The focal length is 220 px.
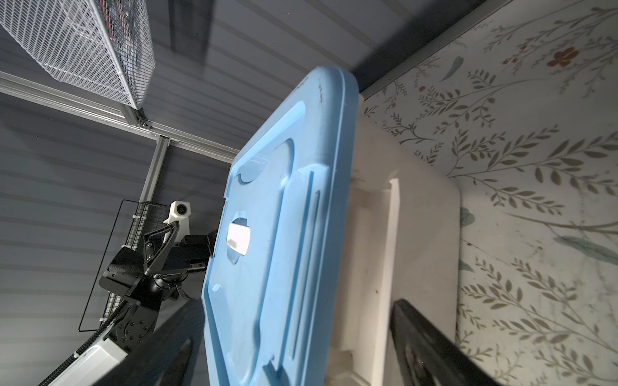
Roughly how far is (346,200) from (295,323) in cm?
5.1

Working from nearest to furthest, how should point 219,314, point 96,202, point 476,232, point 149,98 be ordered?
point 476,232 → point 219,314 → point 149,98 → point 96,202

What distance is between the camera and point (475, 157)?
21.0cm

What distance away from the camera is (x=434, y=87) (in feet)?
0.875

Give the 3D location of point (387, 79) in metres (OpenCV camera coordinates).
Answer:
(0.151, -0.171, 0.365)

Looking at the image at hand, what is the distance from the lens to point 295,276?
9.7cm

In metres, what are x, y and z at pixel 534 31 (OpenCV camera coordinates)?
(0.209, -0.129, 0.191)

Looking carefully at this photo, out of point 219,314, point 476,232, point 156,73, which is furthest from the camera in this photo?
point 156,73

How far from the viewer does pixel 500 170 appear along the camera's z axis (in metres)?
0.190

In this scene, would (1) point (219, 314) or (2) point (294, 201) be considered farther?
(1) point (219, 314)

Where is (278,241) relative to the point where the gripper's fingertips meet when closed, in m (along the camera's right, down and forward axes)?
(-0.010, -0.022, 0.030)

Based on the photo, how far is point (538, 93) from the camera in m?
0.179

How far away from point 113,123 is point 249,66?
23.06 inches

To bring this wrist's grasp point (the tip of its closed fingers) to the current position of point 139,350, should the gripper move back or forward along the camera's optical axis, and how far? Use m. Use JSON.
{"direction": "back", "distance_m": 0.031}

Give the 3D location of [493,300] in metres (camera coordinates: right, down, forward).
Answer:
(0.159, 0.085, 0.175)

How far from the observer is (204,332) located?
23.8cm

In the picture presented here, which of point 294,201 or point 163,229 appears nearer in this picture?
point 294,201

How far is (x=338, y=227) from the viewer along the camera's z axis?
3.60 inches

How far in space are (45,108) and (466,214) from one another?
105.1 centimetres

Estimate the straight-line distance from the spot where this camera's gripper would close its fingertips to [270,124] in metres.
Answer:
0.162

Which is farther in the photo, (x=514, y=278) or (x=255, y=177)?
(x=255, y=177)

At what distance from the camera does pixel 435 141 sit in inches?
9.87

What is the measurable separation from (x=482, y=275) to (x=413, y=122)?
0.594 ft

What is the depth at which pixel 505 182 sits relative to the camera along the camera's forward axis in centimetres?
18.5

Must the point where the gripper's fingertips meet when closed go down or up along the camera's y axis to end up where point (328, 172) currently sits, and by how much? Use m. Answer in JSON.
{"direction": "up", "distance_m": 0.057}

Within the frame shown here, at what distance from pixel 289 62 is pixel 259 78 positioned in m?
0.084

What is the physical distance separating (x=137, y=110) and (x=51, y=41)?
0.490 metres
